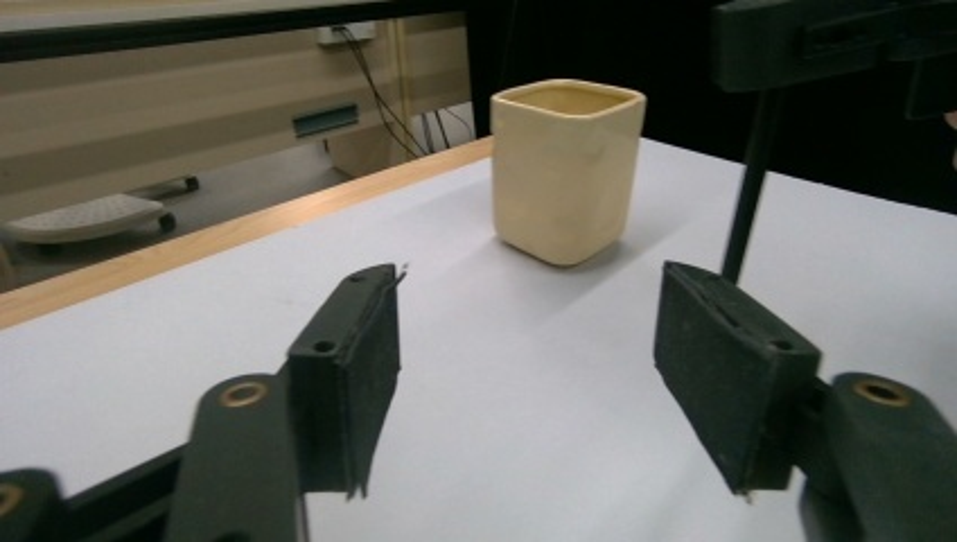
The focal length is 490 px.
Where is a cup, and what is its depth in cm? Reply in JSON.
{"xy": [565, 170], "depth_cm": 30.2}
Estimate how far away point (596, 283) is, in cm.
33.4
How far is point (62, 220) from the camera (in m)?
1.53
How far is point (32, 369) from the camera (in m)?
0.27
